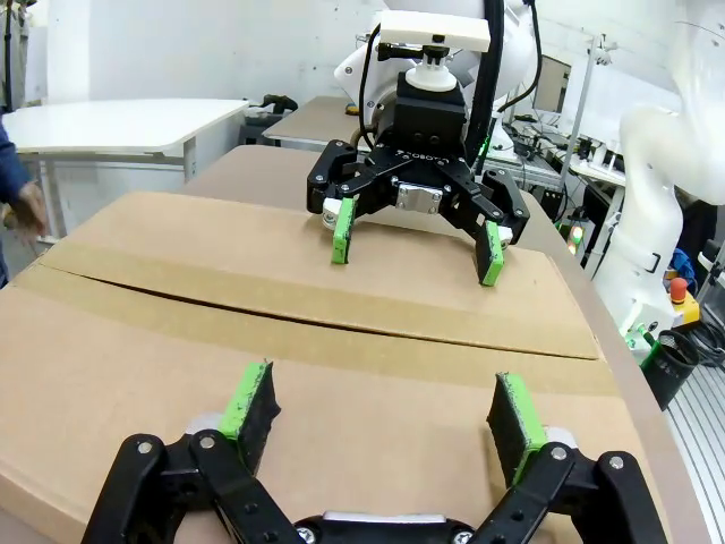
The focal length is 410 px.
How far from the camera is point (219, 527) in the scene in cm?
9.9

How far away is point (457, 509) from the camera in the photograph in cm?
11.4

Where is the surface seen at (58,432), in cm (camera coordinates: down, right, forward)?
(5.7, -11.1, 11.4)

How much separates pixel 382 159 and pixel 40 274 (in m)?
0.236

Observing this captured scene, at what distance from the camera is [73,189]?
142.8cm

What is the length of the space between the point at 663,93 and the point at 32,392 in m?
1.901

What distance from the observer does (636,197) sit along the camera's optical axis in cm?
51.7

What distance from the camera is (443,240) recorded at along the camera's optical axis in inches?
11.27

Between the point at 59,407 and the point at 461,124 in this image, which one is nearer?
the point at 59,407

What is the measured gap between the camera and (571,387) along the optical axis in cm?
16.9

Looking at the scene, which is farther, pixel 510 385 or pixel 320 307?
pixel 320 307

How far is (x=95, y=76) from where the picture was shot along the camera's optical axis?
1.304 meters

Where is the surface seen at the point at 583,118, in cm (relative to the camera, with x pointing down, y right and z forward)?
(-65.5, 90.9, 143.5)

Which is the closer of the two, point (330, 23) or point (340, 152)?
point (340, 152)

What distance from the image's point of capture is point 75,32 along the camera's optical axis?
1156 mm

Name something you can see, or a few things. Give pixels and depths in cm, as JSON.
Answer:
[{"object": "box lid", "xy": [171, 374], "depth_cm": 15.0}]

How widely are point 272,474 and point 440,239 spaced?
0.683 feet

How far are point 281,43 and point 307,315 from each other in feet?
9.900
